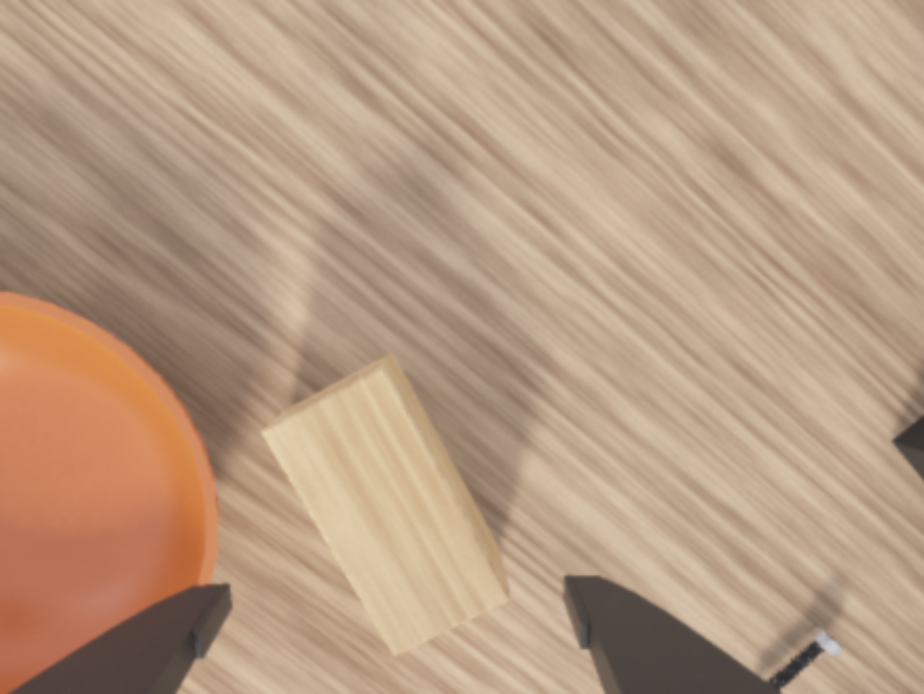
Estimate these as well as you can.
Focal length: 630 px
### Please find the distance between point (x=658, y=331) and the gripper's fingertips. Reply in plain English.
The straight-line distance between the gripper tips and point (x=658, y=331) is 10.4 cm.

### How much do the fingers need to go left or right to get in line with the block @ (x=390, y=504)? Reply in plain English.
Laterally, the block @ (x=390, y=504) lies away from the gripper tips by 0.4 cm left.

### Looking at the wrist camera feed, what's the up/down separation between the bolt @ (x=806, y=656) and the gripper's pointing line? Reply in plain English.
The up/down move of the end effector in its own frame that lines it up with the bolt @ (x=806, y=656) is 5.2 cm down.

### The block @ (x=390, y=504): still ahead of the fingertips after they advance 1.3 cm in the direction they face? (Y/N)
Y

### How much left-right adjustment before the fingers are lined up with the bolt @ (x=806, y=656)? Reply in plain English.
To be in line with the bolt @ (x=806, y=656), the fingertips should slide 11.7 cm right.

